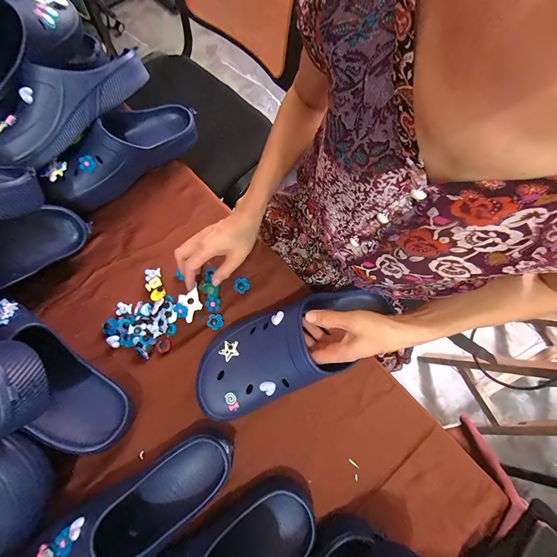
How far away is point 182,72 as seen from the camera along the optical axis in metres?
0.863

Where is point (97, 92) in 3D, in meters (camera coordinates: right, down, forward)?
(-0.269, -0.277, 0.406)

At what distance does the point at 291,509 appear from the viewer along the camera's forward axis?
359 mm

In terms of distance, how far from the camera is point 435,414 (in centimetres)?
103.6

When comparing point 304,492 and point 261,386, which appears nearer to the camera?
point 261,386

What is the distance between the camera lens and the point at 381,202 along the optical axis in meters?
0.262

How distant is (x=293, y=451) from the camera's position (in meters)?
0.403

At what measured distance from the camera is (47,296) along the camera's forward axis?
1.480 feet

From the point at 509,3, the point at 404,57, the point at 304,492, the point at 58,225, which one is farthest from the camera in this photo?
the point at 58,225

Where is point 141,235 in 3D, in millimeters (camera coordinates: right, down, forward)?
(-242, -76, 485)

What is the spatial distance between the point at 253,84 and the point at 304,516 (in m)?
1.755

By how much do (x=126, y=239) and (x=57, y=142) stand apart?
0.164m

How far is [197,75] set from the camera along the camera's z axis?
0.874m

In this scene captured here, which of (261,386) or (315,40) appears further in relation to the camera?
(261,386)

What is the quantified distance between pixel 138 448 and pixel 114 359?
0.452ft

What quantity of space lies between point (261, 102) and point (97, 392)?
4.900 feet

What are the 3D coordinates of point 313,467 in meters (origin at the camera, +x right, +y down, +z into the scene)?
(0.050, 0.273, 0.394)

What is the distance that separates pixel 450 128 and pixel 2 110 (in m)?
0.558

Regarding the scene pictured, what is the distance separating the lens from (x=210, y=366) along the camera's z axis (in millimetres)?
369

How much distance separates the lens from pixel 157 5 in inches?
63.64

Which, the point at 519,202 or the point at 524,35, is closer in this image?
the point at 524,35

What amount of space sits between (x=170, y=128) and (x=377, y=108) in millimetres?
416

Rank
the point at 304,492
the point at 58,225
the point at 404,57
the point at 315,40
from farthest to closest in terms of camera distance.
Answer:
the point at 58,225, the point at 304,492, the point at 315,40, the point at 404,57
